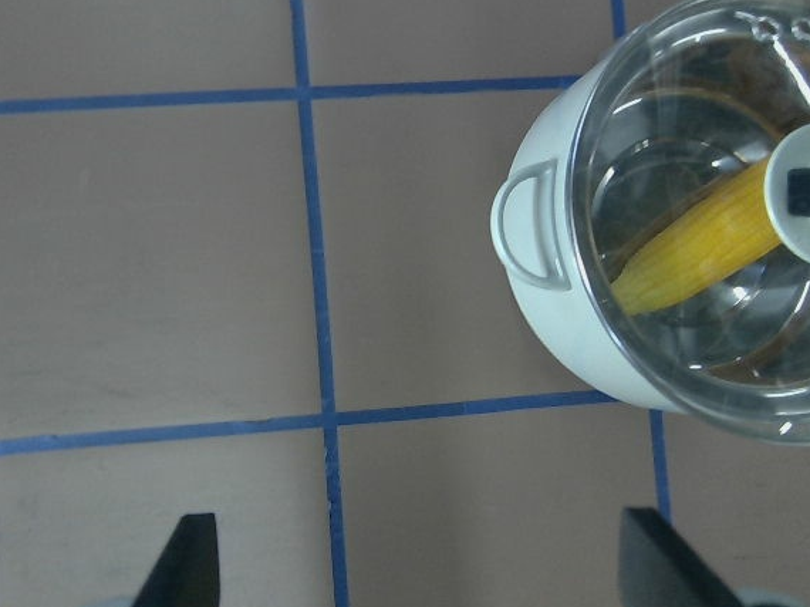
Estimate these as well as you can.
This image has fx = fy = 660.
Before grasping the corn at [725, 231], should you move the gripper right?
Yes
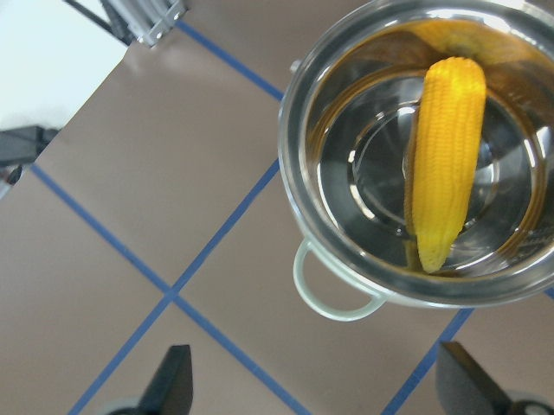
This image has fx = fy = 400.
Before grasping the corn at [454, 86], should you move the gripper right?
Yes
